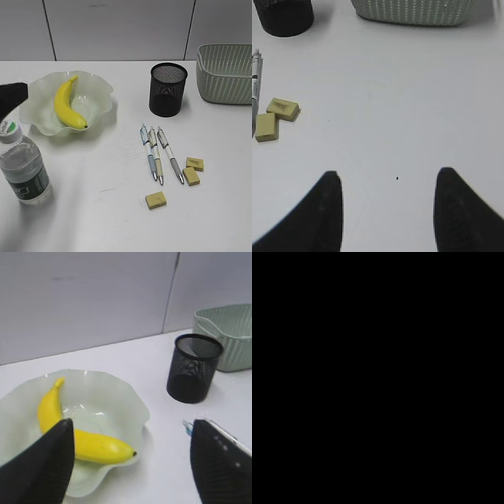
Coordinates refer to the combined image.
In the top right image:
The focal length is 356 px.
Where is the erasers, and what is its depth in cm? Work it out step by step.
Location: (266, 127)
Endpoints: (266, 113), (266, 141)
Size in the image = 141 − 113 = 28 px
Physical size ≈ 3.2 cm
Depth = focal length × physical size ÷ size in the image = 356 × 3.2 ÷ 28 = 40.7 cm
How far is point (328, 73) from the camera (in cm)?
44.6
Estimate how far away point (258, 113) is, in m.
0.41
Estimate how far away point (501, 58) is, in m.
0.46
